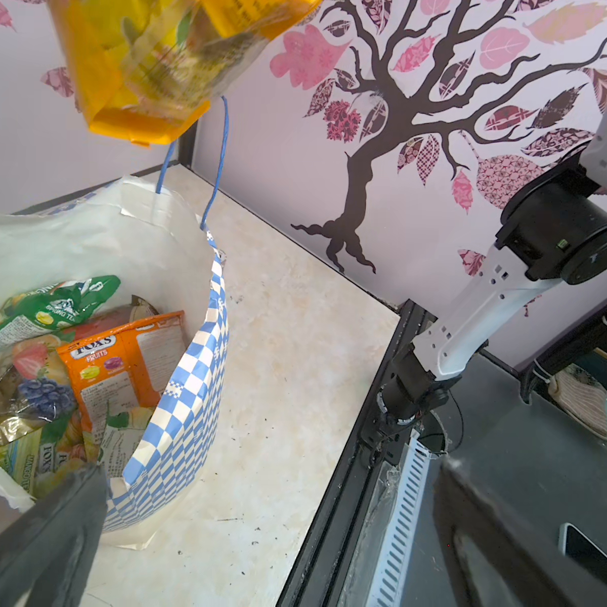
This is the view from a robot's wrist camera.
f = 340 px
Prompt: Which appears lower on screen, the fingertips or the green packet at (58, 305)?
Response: The fingertips

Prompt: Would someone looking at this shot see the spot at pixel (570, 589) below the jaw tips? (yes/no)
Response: Yes

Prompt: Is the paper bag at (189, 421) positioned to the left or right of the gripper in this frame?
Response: Left

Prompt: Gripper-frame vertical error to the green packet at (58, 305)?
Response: Down by 9.8 cm

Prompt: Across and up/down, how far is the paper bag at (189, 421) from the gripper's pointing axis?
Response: Left by 5.5 cm, down by 10.3 cm

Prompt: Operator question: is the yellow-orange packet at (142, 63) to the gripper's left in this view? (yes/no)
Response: Yes

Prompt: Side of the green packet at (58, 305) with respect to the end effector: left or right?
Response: Left

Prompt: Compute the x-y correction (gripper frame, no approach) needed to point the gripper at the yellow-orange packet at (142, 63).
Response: Left by 5.6 cm, up by 10.5 cm

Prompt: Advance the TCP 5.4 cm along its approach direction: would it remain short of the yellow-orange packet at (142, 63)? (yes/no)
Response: Yes

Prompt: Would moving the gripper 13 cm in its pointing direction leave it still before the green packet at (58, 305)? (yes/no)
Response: Yes

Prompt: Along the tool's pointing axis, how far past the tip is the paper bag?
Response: ~11.8 cm

